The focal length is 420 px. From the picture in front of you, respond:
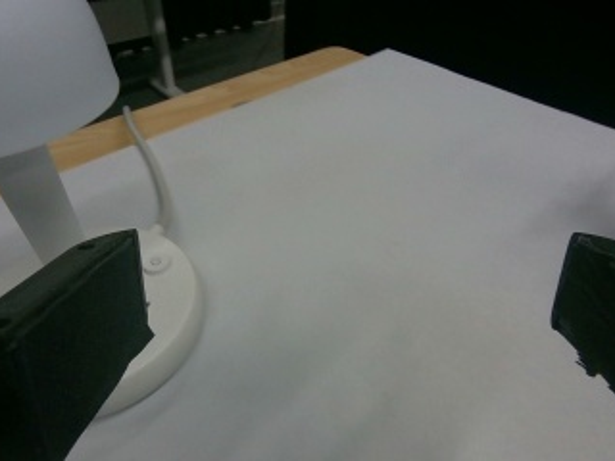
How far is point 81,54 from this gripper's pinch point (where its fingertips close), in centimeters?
11.0

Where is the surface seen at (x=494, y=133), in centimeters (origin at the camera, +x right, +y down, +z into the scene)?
(19.8, -10.3, 43.8)

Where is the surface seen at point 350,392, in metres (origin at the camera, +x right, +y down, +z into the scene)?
(0.023, 0.087, 0.222)

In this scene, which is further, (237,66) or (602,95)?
(237,66)

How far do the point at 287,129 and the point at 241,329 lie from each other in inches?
9.41

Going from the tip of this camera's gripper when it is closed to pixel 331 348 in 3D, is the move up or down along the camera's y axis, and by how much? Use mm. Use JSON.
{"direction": "down", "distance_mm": 62}

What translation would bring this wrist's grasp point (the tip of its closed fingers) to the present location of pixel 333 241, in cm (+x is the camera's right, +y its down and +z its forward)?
(0.8, 0.1, 19.5)

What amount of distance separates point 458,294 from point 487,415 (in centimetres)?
8.0

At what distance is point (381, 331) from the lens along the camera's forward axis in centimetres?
25.2

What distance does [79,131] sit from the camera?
436mm

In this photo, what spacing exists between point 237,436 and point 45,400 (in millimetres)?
161

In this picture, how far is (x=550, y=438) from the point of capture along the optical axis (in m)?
0.21

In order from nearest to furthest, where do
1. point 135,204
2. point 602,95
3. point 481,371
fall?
point 481,371 → point 135,204 → point 602,95

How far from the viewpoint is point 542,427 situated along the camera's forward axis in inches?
8.42

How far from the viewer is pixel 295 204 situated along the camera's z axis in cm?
33.6

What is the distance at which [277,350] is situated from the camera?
23.8cm

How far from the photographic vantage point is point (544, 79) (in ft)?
2.15

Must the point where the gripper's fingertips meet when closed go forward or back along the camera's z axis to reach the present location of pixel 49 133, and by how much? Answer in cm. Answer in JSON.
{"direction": "forward", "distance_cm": 1.8}

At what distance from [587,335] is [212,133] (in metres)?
0.38

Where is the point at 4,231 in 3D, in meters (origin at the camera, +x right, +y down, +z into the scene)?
(-0.218, 0.001, 0.298)

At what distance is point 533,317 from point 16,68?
0.951ft

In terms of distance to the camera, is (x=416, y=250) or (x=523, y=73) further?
(x=523, y=73)

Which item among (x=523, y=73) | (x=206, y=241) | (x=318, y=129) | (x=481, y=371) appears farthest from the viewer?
(x=523, y=73)

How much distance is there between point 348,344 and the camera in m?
0.24

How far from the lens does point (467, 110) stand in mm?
475

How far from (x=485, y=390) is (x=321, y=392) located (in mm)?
90

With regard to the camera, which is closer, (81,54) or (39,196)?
(81,54)
